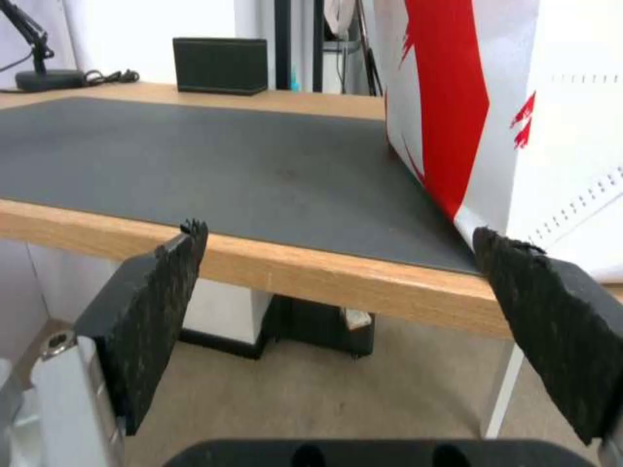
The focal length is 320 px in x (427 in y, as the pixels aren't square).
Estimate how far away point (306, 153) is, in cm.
40.1
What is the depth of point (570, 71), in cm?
16.2
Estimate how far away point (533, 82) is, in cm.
16.5
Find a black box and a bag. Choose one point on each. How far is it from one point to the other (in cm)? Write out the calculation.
Black box: pixel (211, 65), depth ≈ 75.3 cm
Bag: pixel (505, 88), depth ≈ 17.0 cm
Difference in the image plane ≈ 42.5 cm
Depth difference = 75.3 - 17.0 = 58.3 cm
Straight-line distance = √(difference in the image plane² + depth difference²) = √(42.5² + 58.3²) = 72.1 cm
